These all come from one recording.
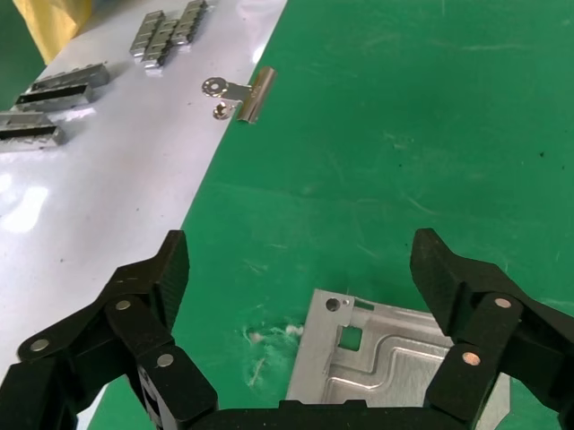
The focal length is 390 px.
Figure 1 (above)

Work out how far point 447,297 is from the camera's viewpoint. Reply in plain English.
Its depth is about 129 mm.
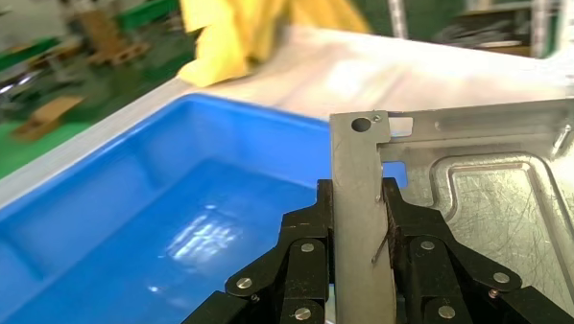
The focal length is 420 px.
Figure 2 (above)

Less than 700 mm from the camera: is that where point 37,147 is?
No.
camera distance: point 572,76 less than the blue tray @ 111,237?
No.
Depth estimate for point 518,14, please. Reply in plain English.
Approximately 1639 mm.
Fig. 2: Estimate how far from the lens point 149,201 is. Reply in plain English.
The camera is 418 mm from point 149,201.
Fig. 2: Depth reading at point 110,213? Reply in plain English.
Roughly 388 mm.
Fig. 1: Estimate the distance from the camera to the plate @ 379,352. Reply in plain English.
It's 226 mm away.
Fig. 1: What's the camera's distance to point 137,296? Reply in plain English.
It's about 116 mm away.
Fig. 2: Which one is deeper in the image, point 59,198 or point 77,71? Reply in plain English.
I'd go with point 77,71.
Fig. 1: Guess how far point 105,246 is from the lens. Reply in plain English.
434 mm.
